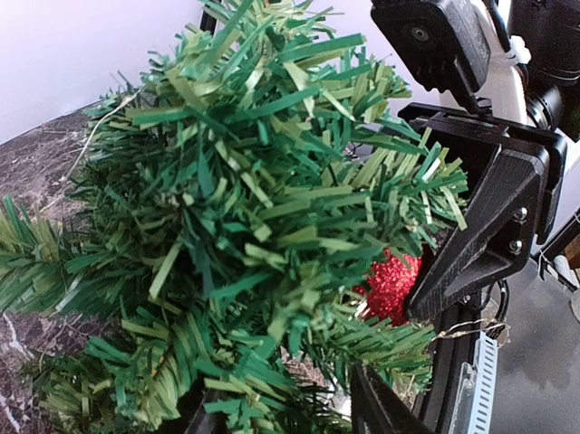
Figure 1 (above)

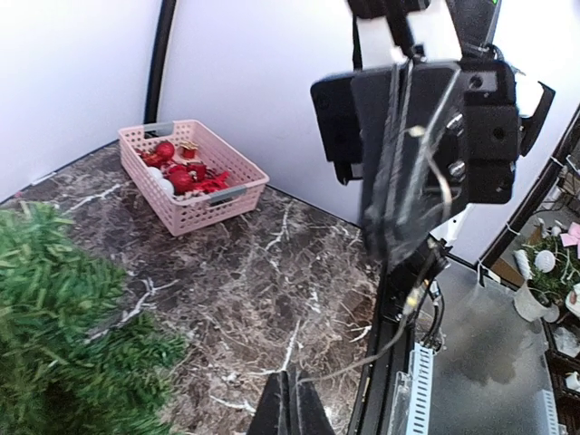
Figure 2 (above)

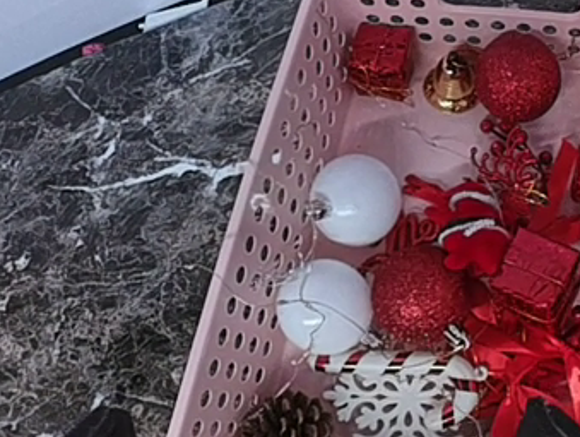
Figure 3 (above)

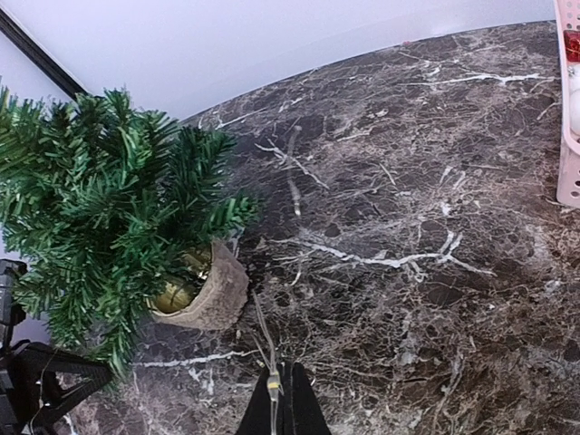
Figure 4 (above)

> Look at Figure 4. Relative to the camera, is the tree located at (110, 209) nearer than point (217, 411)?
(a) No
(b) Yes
(b)
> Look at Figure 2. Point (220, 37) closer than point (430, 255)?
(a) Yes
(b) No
(b)
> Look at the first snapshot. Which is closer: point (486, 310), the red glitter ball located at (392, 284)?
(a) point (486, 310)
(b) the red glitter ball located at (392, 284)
(b)
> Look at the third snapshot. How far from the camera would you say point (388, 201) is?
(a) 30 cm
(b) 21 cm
(a)
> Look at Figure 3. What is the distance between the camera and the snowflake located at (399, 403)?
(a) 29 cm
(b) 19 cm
(a)
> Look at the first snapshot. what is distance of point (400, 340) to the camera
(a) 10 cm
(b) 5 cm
(a)
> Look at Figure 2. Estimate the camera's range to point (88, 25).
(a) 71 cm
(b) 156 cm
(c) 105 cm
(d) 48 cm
(d)
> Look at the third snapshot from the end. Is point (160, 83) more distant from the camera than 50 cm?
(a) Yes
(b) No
(a)
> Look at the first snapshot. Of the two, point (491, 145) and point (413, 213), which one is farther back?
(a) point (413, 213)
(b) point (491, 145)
(b)
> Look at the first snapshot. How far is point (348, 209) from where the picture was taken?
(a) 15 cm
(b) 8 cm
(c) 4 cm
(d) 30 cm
(b)
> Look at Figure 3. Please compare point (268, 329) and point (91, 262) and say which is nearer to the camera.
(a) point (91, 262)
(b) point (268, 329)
(b)
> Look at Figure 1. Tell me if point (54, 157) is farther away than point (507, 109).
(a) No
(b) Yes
(b)
